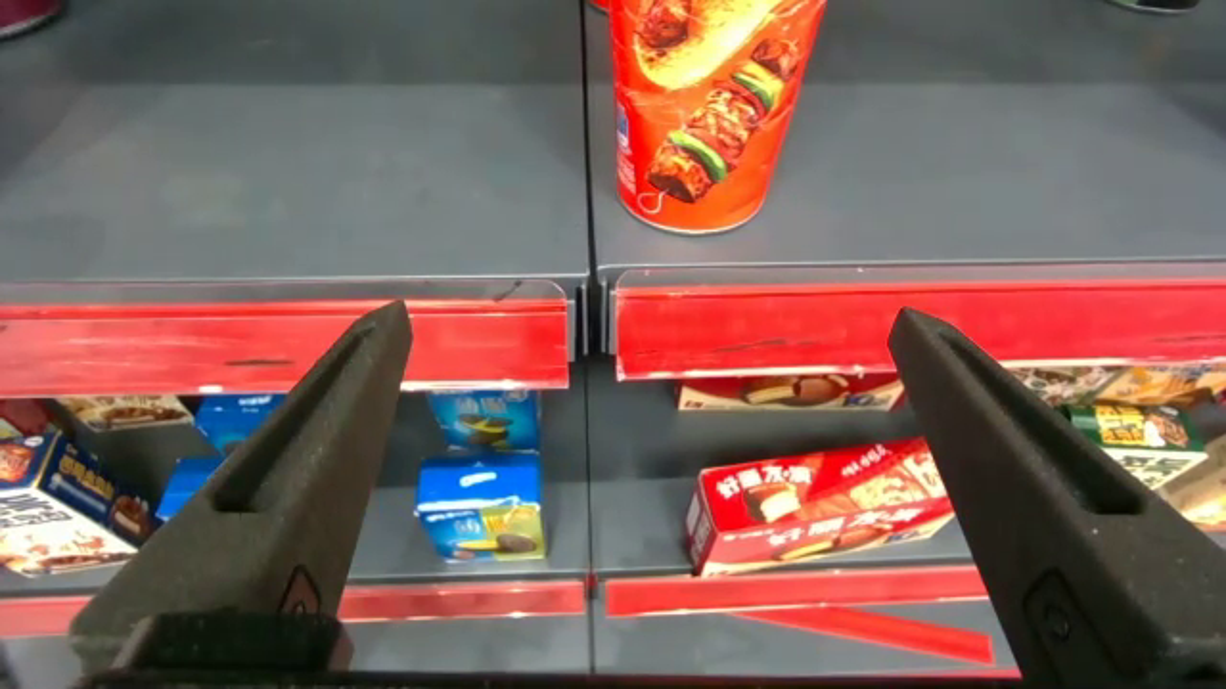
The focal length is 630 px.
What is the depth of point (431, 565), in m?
0.567
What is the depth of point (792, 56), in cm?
21.5
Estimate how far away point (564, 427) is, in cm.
66.3
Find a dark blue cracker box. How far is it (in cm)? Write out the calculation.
Location: (479, 490)
Opposite edges: (416, 513), (538, 504)
Apparent span = √((538 - 416)² + (513 - 504)²) = 122 px
Real span ≈ 9.5 cm
Depth = focal length × real span / apparent span = 630 × 9.5 / 122 = 49.1 cm
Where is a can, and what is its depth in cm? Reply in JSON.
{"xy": [709, 54], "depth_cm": 21.0}
